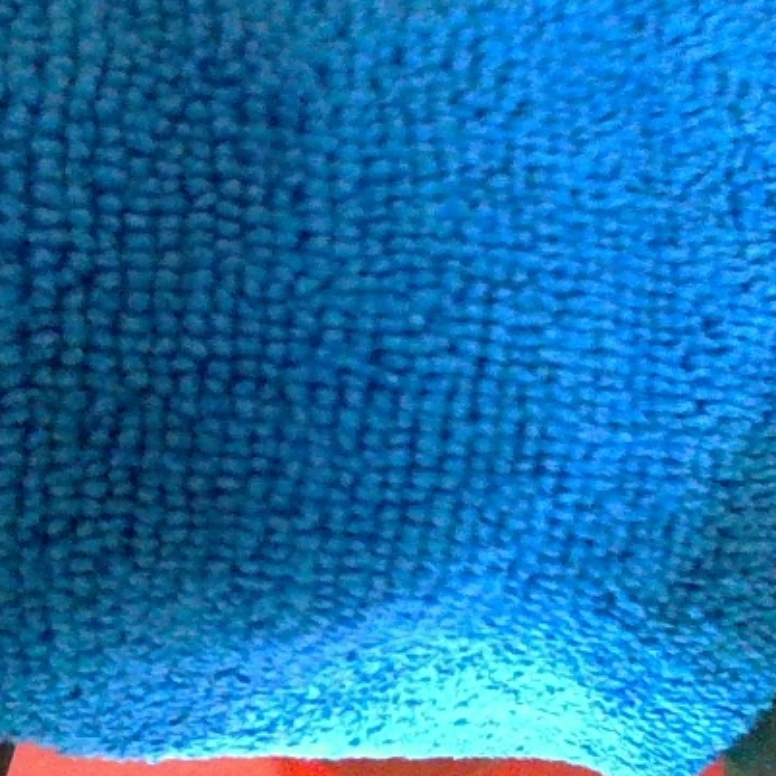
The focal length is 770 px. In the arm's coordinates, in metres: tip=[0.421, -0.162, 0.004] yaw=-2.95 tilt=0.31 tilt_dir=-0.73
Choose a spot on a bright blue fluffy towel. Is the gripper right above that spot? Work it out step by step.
Bright blue fluffy towel: at (240, 327)
Where the gripper would land: (339, 585)
Error right in the image ≈ -0.006 m
Error up in the image ≈ 0.039 m
Image right, in the arm's axes = (cos(yaw), sin(yaw)) = (cos(-2.95), sin(-2.95)) = (-0.982, -0.190)
Image up, in the arm's axes = (-sin(yaw), cos(yaw)) = (0.190, -0.982)
Move = error right · image right + error up · image up = -0.006 · (-0.982, -0.190) + 0.039 · (0.190, -0.982) = (0.013, -0.037) m
New position = tip + move = (0.421, -0.162) + (0.013, -0.037) = (0.434, -0.199) m
Distance to move = √(0.013² + (-0.037)²) = 0.039 m
Lined up (within 0.02 m)? 0.039 ≥ 0.02, so no
